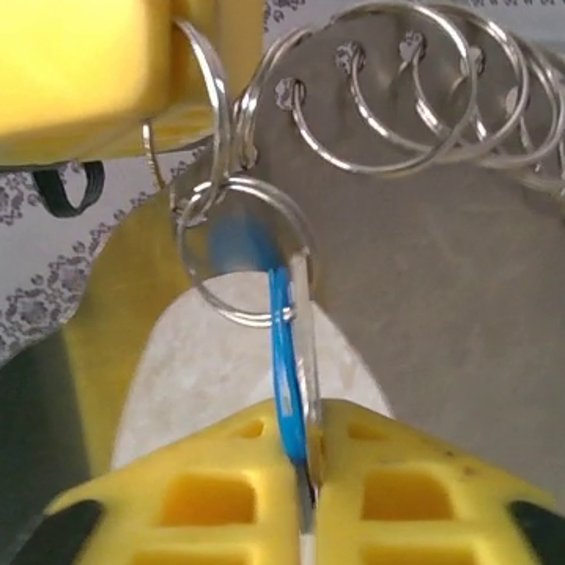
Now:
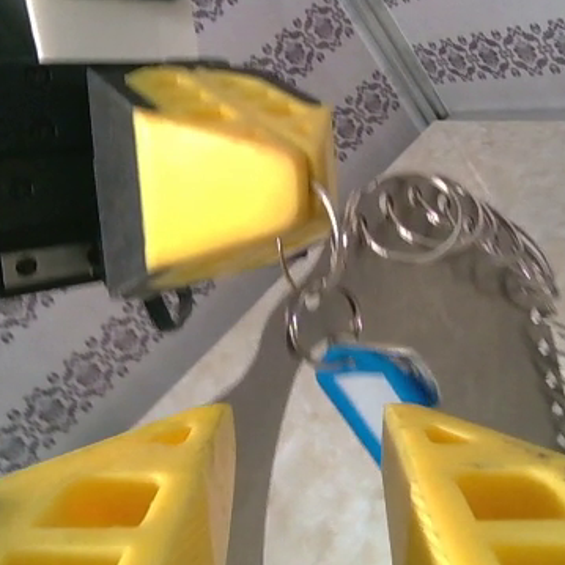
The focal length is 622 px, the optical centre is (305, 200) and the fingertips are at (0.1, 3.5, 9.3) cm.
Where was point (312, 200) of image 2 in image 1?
[179, 58]
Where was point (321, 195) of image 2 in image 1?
[195, 48]
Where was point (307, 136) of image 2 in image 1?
out of view
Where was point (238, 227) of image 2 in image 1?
[55, 96]
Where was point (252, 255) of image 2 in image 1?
[111, 143]
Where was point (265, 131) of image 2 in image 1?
out of view
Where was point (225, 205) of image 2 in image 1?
[36, 58]
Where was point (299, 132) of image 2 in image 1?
out of view
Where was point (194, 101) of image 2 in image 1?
out of view
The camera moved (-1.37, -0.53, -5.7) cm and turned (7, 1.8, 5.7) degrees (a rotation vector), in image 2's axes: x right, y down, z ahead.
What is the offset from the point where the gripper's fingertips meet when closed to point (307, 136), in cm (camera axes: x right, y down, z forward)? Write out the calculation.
Match in image 1: out of view, so can't triangulate
Depth by eye ≈ 13.2 cm
Right of the camera = (x - centre x) · depth / focal length = (307 - 305) · 13.2 / 622 = 0.0 cm
Down from the camera = (y - centre y) · depth / focal length = (136 - 200) · 13.2 / 622 = -1.4 cm
From the fingertips = (right, down, depth) - fingertips = (0.0, -1.4, 13.2) - (0.1, 3.5, 9.3) = (-0.1, -4.9, 3.9) cm
Between the fingers? no
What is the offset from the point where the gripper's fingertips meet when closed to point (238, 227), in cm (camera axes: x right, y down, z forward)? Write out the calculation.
Match in image 1: (55, 96)
Lens distortion: small
Without the rotation = (55, 96) rotated by (-7, -1.8, -5.7) degrees = (29, 198)
Disparity in x = 29 - 238 = -209 px
Pixels from centre = 29 - 305 = -276 px
Depth = (focal length · move right - pixels from centre · move ahead) / disparity = (622 · (-1.37) - (-276) · (-5.7)) / (-209) = (-852.14 - 1573.2) / (-209) = -2425.34 / (-209) = 11.6 cm
Right of the camera = (x - centre x) · depth / focal length = (238 - 305) · 11.6 / 622 = -1.2 cm
Down from the camera = (y - centre y) · depth / focal length = (227 - 200) · 11.6 / 622 = 0.5 cm
From the fingertips = (right, down, depth) - fingertips = (-1.2, 0.5, 11.6) - (0.1, 3.5, 9.3) = (-1.3, -3.0, 2.3) cm
Between the fingers? no
